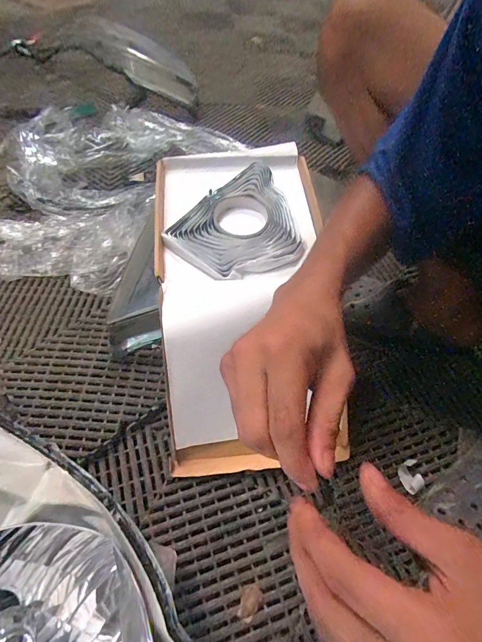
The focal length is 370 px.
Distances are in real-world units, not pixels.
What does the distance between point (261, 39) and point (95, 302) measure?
998mm

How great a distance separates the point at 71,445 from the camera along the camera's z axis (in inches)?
18.41

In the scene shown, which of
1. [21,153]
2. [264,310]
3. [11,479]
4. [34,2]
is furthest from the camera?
[34,2]

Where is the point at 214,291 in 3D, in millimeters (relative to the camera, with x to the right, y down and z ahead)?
(-33, -38, 464)

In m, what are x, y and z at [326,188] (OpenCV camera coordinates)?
(0.197, -0.306, 0.847)

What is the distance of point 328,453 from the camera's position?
0.706 ft

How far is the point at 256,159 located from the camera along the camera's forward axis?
0.585 metres

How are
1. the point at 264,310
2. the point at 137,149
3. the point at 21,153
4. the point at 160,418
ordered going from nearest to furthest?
the point at 264,310 → the point at 160,418 → the point at 21,153 → the point at 137,149

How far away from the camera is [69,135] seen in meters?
0.857

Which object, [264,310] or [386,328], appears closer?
[264,310]

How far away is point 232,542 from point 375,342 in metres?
0.345

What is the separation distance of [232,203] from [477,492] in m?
0.480

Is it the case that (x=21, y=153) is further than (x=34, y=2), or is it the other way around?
(x=34, y=2)

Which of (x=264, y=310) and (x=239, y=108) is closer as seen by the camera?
(x=264, y=310)

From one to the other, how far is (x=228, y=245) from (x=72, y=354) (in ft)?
0.935

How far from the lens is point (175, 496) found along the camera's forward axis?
45.9cm

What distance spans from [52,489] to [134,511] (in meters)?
0.135

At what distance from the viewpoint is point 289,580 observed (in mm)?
413

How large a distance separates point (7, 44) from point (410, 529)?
1314mm

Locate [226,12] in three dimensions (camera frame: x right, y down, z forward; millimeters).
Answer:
(-37, -805, 955)

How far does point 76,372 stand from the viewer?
1.750ft

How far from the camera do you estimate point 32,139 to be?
29.47 inches

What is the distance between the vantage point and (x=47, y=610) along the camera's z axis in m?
0.332
